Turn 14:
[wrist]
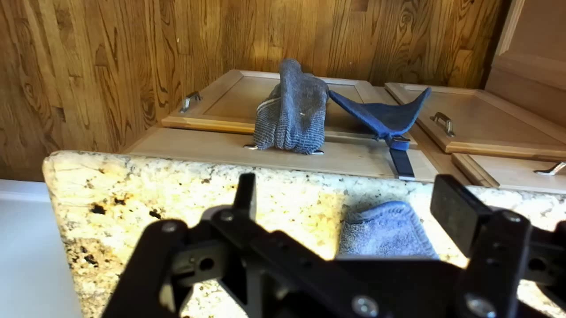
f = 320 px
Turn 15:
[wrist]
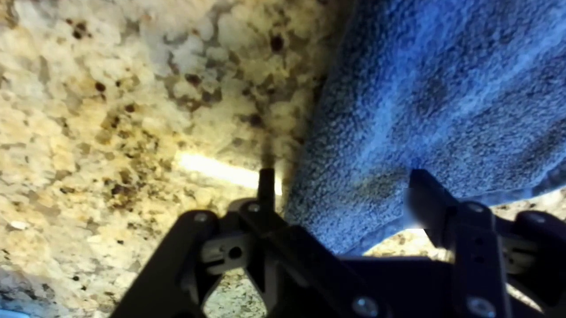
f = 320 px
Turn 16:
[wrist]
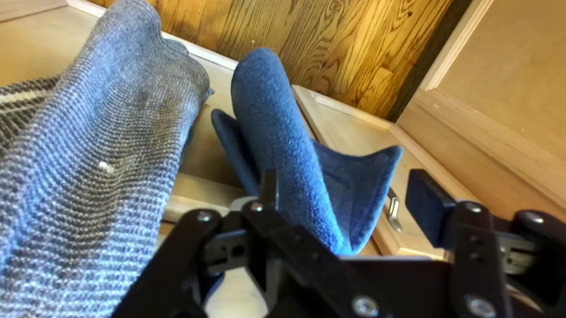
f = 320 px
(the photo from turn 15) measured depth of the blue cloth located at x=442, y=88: 13.3 cm
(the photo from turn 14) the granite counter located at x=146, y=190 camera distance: 41.9 cm
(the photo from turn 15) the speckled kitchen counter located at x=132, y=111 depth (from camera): 15.0 cm
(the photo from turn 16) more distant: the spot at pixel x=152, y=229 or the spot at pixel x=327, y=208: the spot at pixel x=327, y=208
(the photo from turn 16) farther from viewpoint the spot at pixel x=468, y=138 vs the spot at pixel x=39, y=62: the spot at pixel x=468, y=138
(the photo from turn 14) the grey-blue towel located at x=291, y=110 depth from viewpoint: 53.3 cm
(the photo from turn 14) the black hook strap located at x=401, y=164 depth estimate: 46.1 cm
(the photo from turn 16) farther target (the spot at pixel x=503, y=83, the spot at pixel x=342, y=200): the spot at pixel x=503, y=83
